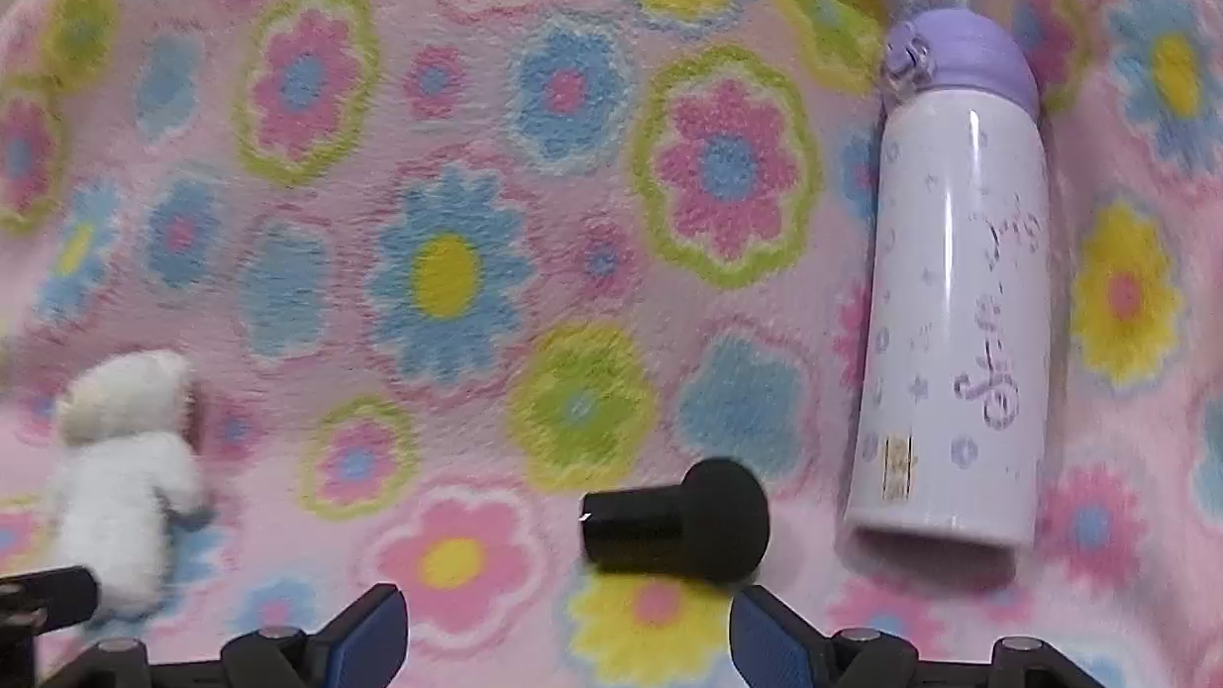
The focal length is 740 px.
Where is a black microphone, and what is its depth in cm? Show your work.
Position in the image: (704, 527)
Opposite edges: (583, 504), (769, 526)
Apparent span = sqrt((769 - 583)^2 + (526 - 504)^2) = 187 px
Actual span ≈ 5.7 cm
Depth = focal length * actual span / apparent span = 740 * 5.7 / 187 = 22.6 cm
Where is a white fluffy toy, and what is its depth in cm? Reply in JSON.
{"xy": [127, 473], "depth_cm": 22.7}
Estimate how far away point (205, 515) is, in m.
0.250
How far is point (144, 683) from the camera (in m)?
0.073
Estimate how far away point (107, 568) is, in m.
0.205
